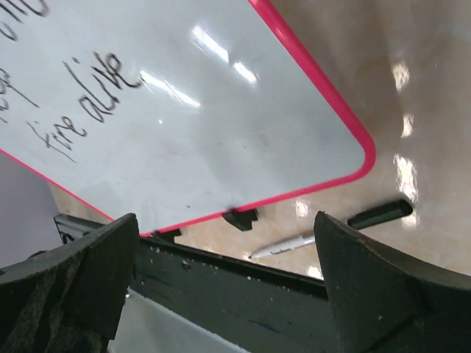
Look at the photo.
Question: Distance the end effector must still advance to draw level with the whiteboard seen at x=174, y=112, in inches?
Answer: approx. 3.0 inches

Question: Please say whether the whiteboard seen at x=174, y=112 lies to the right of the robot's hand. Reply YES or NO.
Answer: NO

